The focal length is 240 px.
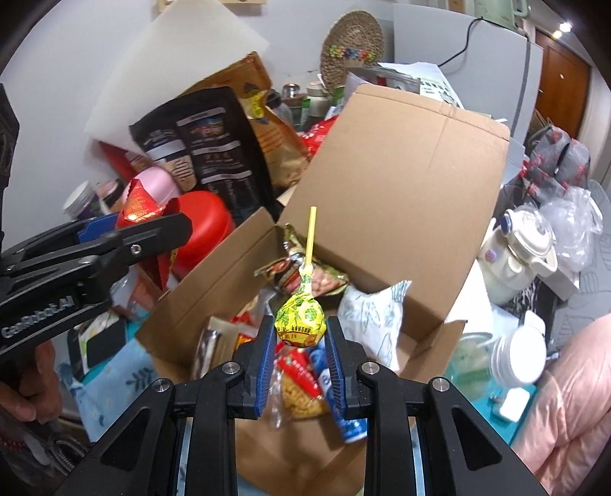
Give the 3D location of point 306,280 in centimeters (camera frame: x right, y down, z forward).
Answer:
(0.3, 1.1, 12.4)

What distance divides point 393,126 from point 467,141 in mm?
94

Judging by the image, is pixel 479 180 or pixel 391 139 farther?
pixel 391 139

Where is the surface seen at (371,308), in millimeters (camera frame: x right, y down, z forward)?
(66, 45, 209)

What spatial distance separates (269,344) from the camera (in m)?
0.094

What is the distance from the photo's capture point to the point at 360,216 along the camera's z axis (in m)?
0.249

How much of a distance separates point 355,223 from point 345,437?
0.220 m

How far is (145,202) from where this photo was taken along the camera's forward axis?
11.4cm

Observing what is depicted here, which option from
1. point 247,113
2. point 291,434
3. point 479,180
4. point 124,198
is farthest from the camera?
point 124,198

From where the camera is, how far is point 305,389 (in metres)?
0.225

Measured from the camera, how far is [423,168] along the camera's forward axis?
0.220 m

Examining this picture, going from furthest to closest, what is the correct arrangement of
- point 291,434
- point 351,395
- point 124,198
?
point 124,198 > point 291,434 > point 351,395

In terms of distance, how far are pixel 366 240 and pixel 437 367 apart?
14.7 cm

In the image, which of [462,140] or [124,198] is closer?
[462,140]

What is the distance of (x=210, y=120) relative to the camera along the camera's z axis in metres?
0.243

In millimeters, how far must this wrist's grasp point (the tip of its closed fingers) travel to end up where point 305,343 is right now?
22

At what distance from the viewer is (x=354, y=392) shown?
0.066 metres

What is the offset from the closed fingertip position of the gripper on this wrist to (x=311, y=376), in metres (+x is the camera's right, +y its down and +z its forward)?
(0.010, 0.088, 0.100)

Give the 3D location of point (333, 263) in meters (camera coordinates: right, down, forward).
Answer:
(0.038, 0.004, 0.273)

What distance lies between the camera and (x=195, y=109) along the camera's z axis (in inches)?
9.01

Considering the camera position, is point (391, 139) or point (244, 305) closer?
point (391, 139)

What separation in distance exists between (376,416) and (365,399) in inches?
0.45

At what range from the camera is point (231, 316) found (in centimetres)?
31.3

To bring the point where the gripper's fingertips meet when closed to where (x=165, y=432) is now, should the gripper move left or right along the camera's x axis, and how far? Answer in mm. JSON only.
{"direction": "left", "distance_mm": 40}

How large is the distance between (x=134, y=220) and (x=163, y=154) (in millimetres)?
268

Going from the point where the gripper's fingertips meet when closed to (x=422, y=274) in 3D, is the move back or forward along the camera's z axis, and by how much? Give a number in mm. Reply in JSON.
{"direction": "forward", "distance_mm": 85}

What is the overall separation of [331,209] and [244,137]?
0.143m
